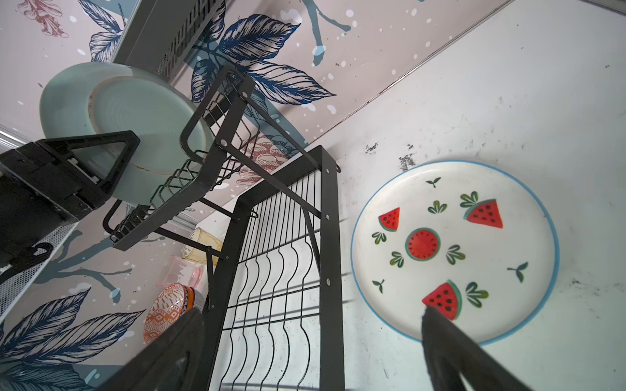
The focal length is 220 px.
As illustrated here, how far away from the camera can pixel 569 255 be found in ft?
0.662

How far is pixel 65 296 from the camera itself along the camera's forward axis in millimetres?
605

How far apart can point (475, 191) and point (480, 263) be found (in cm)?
8.1

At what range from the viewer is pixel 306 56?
1.638ft

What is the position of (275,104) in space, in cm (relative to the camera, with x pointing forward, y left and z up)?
(57.9, 9.6, 21.7)

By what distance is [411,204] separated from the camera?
0.307 m

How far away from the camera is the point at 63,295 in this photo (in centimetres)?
60.3

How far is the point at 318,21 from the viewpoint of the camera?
451 mm

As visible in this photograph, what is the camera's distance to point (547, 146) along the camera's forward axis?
25.1cm

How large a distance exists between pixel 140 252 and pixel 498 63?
107.5cm

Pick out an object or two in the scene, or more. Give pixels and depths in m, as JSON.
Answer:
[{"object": "watermelon plate", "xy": [454, 250], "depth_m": 0.244}]

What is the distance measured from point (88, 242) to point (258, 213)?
1.889 feet

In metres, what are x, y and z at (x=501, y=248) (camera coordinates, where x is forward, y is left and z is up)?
(0.218, -0.188, -0.052)

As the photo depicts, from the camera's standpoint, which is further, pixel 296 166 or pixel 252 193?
pixel 252 193

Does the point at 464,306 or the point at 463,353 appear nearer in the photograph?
the point at 463,353

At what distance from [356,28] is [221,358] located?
657 mm

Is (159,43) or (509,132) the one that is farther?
(159,43)

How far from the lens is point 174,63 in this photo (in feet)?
1.195
